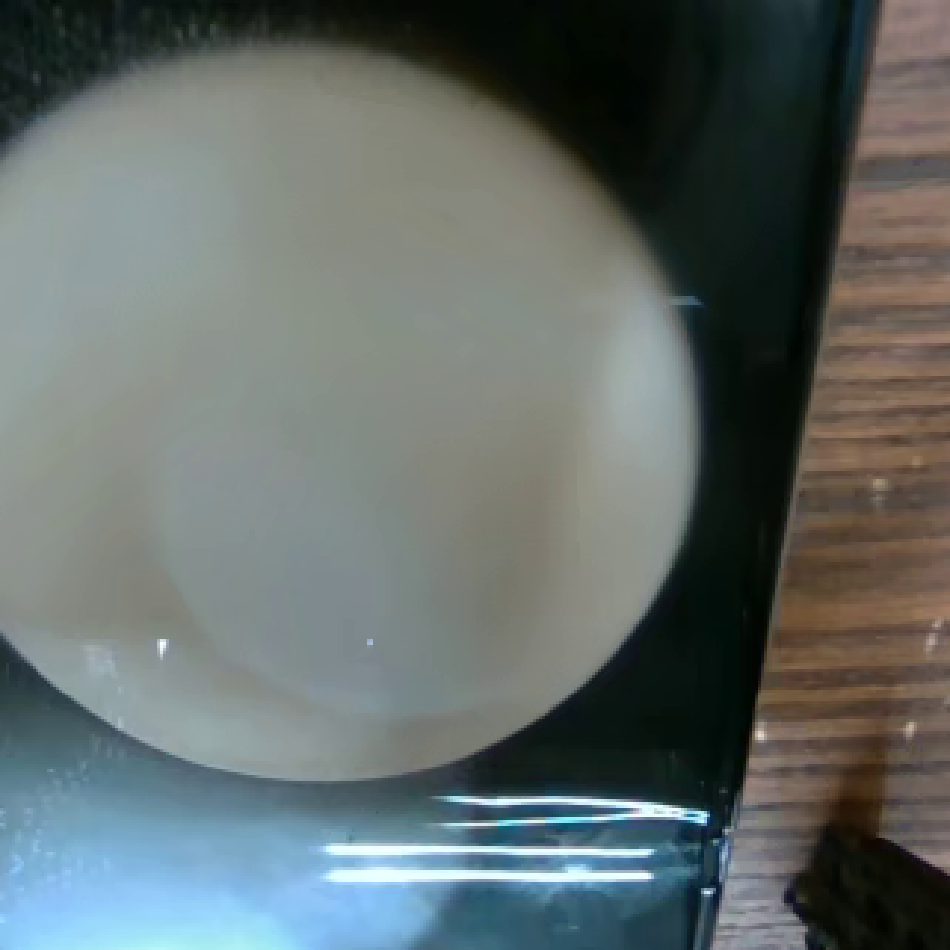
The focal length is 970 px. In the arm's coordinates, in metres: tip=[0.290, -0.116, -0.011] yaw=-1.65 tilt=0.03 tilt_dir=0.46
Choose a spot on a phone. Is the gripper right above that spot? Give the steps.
Phone: at (466, 901)
Spot straight below the gripper: (395, 874)
Offset right in the image ≈ 0.007 m
Offset up in the image ≈ 0.000 m
Image right, in the arm's axes = (cos(yaw), sin(yaw)) = (cos(-1.65), sin(-1.65)) = (-0.079, -0.997)
Image up, in the arm's axes = (-sin(yaw), cos(yaw)) = (0.997, -0.079)
Move = offset right · image right + offset up · image up = 0.007 · (-0.079, -0.997) + 0.000 · (0.997, -0.079) = (-0.001, -0.007) m
New position = tip + move = (0.290, -0.116) + (-0.001, -0.007) = (0.289, -0.123) m
Distance to move = √((-0.001)² + (-0.007)²) = 0.007 m
Lined up (within 0.02 m)? 0.007 < 0.02, so yes
